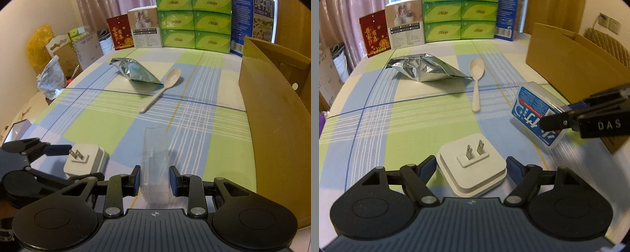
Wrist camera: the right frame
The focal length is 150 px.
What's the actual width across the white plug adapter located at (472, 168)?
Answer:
5.9 cm.
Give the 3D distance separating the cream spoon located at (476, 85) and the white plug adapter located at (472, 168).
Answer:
19.6 cm.
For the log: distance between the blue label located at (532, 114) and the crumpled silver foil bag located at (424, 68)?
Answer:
21.7 cm.
